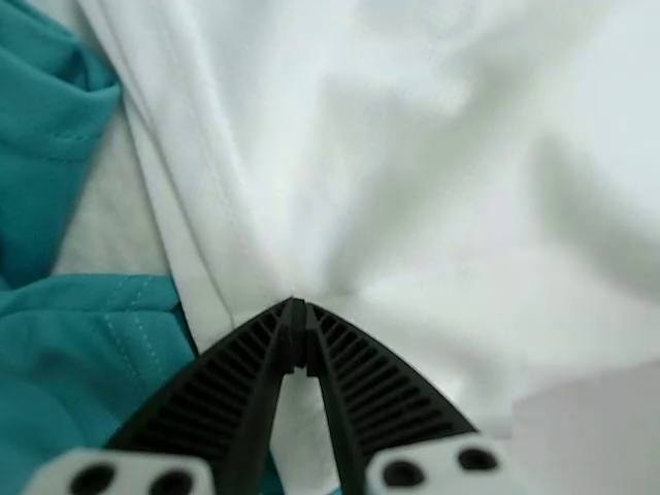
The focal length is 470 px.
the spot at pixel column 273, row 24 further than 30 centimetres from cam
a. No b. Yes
a
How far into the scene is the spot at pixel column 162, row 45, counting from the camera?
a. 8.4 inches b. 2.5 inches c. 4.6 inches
c
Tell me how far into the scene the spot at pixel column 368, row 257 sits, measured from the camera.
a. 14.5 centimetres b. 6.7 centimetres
a
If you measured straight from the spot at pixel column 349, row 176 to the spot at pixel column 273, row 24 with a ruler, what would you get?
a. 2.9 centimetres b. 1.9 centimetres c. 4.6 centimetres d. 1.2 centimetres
c
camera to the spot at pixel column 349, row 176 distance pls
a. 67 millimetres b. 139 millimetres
b
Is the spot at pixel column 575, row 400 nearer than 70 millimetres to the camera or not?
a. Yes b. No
b
